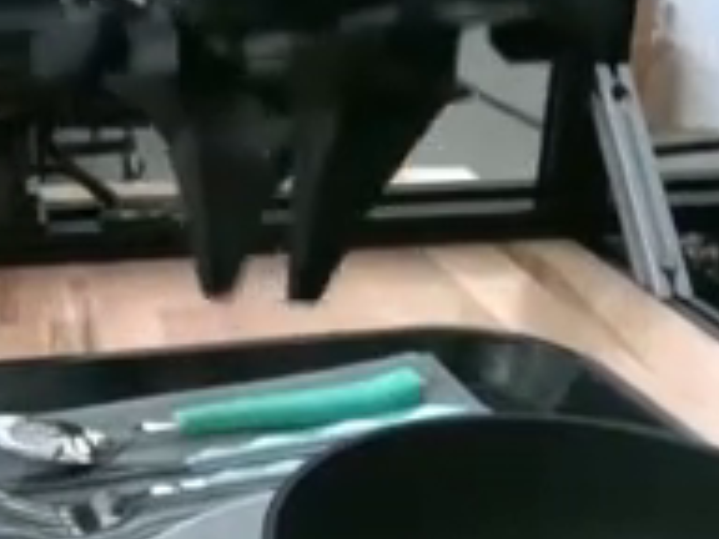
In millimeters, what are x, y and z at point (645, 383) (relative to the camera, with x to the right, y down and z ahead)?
(133, 57, 630)

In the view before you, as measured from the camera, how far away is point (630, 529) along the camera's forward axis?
364 millimetres

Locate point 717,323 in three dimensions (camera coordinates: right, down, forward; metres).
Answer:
(0.186, 0.032, 0.717)

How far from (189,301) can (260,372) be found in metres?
0.132

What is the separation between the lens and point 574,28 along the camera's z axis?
348mm

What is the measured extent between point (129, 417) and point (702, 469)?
244 millimetres

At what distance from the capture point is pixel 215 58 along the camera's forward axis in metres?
0.394

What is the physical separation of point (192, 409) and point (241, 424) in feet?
0.071

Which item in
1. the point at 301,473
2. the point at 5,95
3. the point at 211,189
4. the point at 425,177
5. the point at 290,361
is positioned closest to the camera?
the point at 301,473

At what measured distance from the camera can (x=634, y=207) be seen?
30.86 inches

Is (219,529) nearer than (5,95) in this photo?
Yes

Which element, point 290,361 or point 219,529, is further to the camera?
point 290,361

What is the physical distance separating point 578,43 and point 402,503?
0.135 m

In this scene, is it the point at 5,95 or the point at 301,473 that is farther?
the point at 5,95

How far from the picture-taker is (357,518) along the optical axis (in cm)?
34.3

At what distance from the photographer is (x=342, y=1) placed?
34.6 centimetres

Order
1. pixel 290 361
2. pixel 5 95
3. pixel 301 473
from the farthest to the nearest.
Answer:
pixel 5 95
pixel 290 361
pixel 301 473

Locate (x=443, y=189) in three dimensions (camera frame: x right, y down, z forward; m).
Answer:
(0.052, -0.054, 0.878)

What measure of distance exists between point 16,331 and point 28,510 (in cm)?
22.3

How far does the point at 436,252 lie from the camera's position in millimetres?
801

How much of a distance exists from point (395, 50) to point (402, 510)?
129mm

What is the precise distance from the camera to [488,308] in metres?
0.712

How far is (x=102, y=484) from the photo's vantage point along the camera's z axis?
46.0 cm
